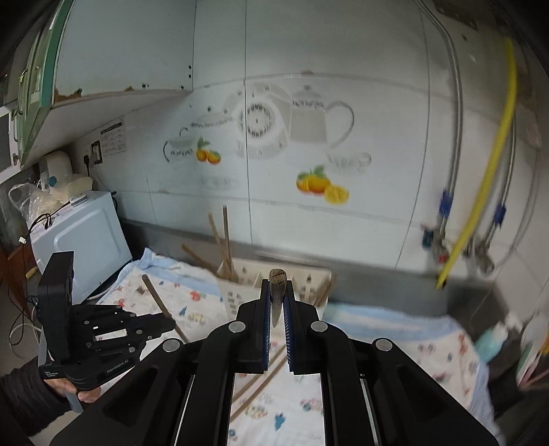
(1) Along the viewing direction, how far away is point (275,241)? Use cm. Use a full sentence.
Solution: The camera sees point (275,241) at a depth of 46.8 centimetres.
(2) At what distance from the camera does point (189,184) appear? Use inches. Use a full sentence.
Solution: Along the camera's viewing axis, point (189,184) is 18.5 inches out.
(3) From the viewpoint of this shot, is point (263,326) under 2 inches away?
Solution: no
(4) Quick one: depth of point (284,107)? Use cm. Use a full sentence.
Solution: Seen from the camera, point (284,107) lies at a depth of 32.3 centimetres.
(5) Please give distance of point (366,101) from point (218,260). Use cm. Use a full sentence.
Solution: The distance from point (366,101) to point (218,260) is 47.6 centimetres.
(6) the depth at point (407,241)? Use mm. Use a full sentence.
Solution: Point (407,241) is at a depth of 363 millimetres.
